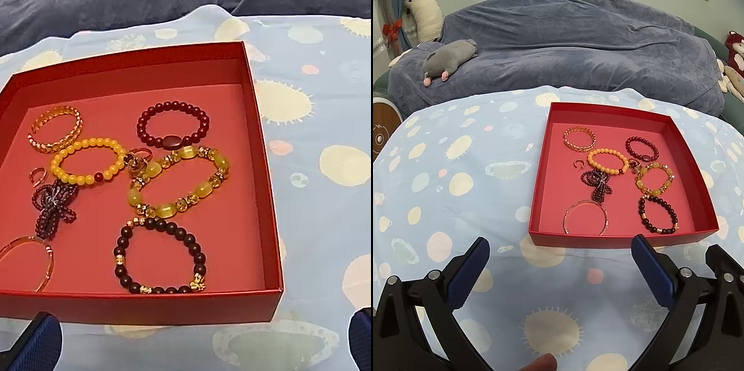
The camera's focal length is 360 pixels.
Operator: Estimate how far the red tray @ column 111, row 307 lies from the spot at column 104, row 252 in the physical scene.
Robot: 6.3 centimetres
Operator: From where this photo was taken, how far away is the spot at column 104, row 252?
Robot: 24.5 centimetres
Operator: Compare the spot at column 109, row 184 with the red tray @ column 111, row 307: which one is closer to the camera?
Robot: The red tray @ column 111, row 307
